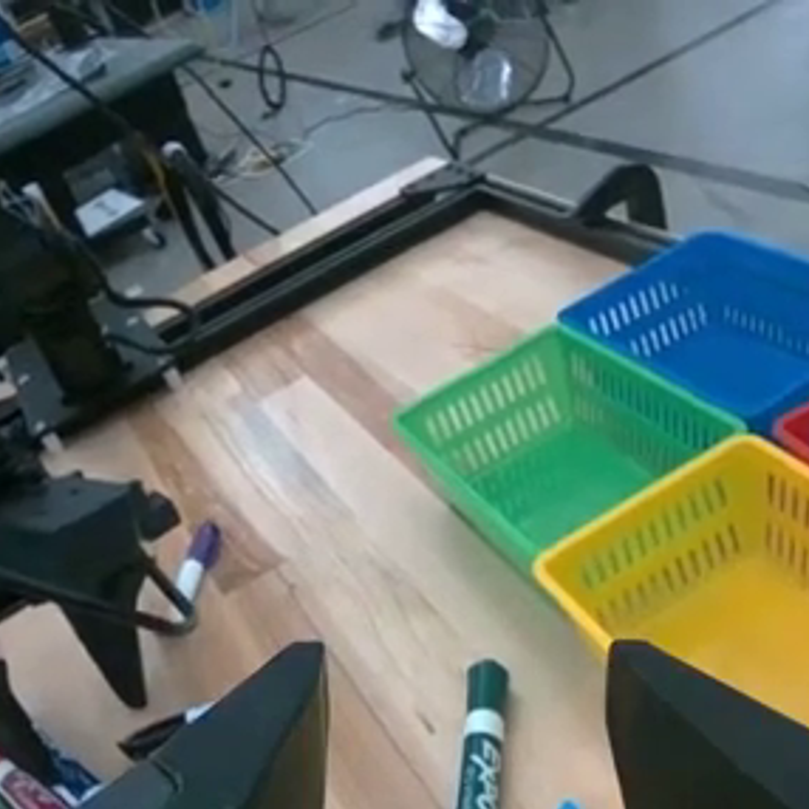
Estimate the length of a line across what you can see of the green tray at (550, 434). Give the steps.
Physical size ≈ 11.6 cm
Edges: (452, 502), (644, 371)
Apparent size = √((644 - 452)² + (502 - 371)²) = 232 px
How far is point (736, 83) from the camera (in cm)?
322.8
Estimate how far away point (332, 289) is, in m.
0.784
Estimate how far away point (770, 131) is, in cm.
286.5
